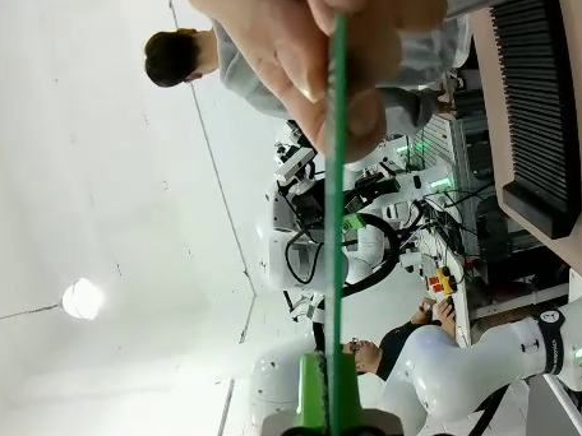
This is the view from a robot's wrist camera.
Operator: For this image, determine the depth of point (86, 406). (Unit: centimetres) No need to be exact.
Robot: 383 centimetres from the camera.
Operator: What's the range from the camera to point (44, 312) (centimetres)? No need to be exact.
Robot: That's 497 centimetres.
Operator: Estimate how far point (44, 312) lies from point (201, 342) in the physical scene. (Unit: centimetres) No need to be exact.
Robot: Just about 211 centimetres.
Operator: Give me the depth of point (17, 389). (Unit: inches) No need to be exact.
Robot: Depth: 167 inches.
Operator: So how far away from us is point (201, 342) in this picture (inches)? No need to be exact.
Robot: 182 inches from the camera.
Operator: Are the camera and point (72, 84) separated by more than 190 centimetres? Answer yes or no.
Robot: yes
